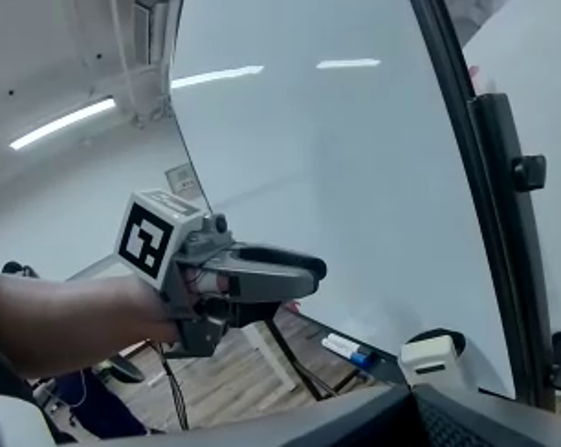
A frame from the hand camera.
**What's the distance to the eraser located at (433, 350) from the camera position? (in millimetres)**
It's about 222 millimetres away.

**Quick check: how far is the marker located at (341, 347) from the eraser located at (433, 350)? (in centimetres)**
Looks like 29.7 centimetres.

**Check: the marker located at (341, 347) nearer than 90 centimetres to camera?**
Yes

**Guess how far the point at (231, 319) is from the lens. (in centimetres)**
It's 30.3 centimetres away.

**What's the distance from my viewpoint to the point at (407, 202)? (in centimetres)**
Depth: 24.4 centimetres.

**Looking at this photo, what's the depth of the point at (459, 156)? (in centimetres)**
The point at (459, 156) sits about 17.5 centimetres away.

